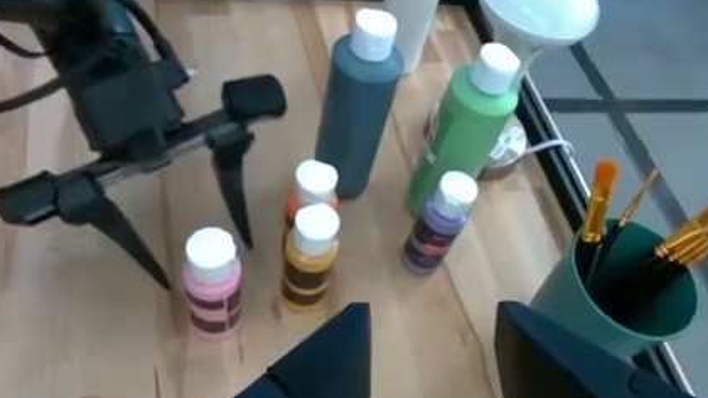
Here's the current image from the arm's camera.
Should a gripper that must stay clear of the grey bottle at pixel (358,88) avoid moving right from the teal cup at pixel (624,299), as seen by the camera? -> No
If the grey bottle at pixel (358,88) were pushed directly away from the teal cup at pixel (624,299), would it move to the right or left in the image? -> Left
